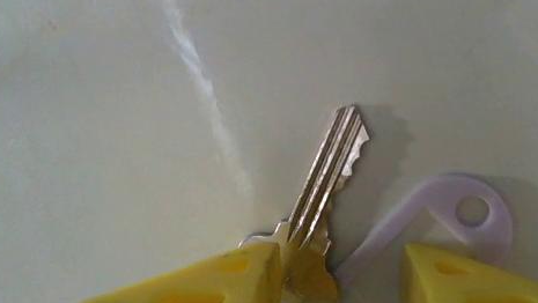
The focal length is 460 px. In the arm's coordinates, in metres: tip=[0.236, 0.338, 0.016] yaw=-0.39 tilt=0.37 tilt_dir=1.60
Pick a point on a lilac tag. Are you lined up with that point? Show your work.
Lilac tag: pixel (458, 219)
Where the gripper would land: (343, 257)
Offset right in the picture ≈ 0.024 m
Offset up in the picture ≈ 0.011 m
Picture right, in the arm's axes = (cos(yaw), sin(yaw)) = (cos(-0.39), sin(-0.39)) = (0.925, -0.380)
Picture up, in the arm's axes = (-sin(yaw), cos(yaw)) = (0.380, 0.925)
Move = offset right × picture right + offset up × picture up = 0.024 × (0.925, -0.380) + 0.011 × (0.380, 0.925) = (0.026, 0.001) m
New position = tip + move = (0.236, 0.338) + (0.026, 0.001) = (0.262, 0.339) m
Length of the move = √(0.026² + 0.001²) = 0.026 m
Lined up (within 0.02 m)? 0.026 ≥ 0.02, so no
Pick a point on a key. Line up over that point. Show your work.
Key: pixel (334, 160)
Where the gripper would land: (343, 257)
Offset right in the picture ≈ -0.002 m
Offset up in the picture ≈ 0.022 m
Picture right, in the arm's axes = (cos(yaw), sin(yaw)) = (cos(-0.39), sin(-0.39)) = (0.925, -0.380)
Picture up, in the arm's axes = (-sin(yaw), cos(yaw)) = (0.380, 0.925)
Move = offset right × picture right + offset up × picture up = -0.002 × (0.925, -0.380) + 0.022 × (0.380, 0.925) = (0.007, 0.021) m
New position = tip + move = (0.236, 0.338) + (0.007, 0.021) = (0.243, 0.359) m
Length of the move = √(0.007² + 0.021²) = 0.022 m
Lined up already (within 0.02 m)? 0.022 ≥ 0.02, so no
